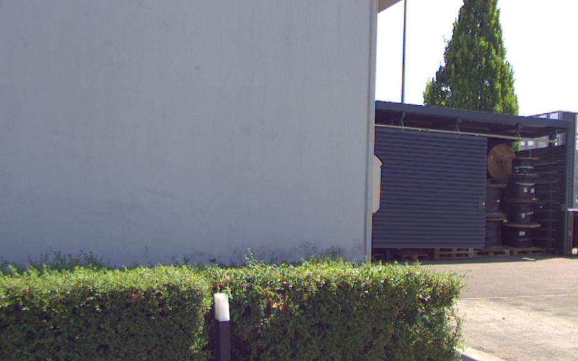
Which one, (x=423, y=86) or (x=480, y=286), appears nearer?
(x=480, y=286)

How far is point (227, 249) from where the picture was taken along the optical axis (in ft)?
16.1

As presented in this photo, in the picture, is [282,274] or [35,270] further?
[282,274]

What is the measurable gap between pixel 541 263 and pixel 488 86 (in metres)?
8.97

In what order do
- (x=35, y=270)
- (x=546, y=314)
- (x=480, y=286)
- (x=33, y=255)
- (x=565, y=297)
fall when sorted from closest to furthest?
(x=35, y=270)
(x=33, y=255)
(x=546, y=314)
(x=565, y=297)
(x=480, y=286)

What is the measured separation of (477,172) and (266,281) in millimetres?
12940

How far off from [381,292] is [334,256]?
1.11 metres

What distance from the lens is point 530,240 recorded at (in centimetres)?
1786

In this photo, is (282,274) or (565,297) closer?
(282,274)

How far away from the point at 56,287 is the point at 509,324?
517cm

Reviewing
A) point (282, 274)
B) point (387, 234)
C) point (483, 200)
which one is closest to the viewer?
point (282, 274)

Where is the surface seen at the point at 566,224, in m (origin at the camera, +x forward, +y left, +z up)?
(17.02, -7.56, -1.16)

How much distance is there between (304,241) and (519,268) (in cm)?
930

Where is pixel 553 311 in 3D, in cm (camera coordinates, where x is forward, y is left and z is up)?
(796, -339, -162)

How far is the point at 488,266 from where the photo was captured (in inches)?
529

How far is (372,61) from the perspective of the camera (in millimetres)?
5701

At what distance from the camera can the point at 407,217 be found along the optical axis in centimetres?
1509

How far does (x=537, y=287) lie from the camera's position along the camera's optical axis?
10.0 meters

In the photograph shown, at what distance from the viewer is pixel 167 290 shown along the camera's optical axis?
3542mm

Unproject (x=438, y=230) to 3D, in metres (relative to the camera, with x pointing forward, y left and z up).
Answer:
(15.38, -3.69, -1.20)

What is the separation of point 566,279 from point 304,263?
8147 mm

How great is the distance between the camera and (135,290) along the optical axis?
341 cm

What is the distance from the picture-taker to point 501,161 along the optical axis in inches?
717
